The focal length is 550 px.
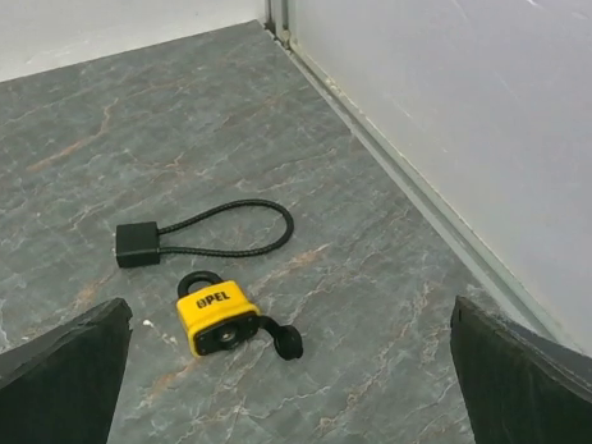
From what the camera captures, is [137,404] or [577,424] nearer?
[577,424]

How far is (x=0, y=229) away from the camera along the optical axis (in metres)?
0.45

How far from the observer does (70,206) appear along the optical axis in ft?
1.54

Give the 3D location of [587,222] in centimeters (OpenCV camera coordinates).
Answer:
(18.9, 0.0, 35.8)

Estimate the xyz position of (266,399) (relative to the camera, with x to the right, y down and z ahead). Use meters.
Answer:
(-0.018, 0.113, 0.344)

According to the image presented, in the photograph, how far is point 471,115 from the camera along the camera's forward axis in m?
0.43

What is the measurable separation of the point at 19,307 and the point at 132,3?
395mm

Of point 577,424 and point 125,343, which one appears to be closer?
point 577,424

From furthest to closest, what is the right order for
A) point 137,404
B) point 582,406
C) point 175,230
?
point 175,230, point 137,404, point 582,406

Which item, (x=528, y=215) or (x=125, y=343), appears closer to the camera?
(x=125, y=343)

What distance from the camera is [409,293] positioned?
15.66 inches

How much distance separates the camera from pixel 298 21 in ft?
2.21

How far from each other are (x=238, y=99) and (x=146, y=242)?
0.713 feet

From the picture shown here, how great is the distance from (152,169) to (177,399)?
0.23 metres

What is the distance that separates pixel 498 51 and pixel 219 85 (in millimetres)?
301

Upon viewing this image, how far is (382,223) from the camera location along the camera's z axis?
17.56 inches

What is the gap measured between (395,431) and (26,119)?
0.46 m

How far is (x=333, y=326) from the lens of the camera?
15.00 inches

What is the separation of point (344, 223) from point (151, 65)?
0.32 meters

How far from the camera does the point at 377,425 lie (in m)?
0.33

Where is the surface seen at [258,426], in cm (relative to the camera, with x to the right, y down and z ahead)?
(-2.2, 12.5, 33.2)

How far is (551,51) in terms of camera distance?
0.34 meters

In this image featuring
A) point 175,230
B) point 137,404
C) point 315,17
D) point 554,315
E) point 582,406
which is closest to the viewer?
point 582,406
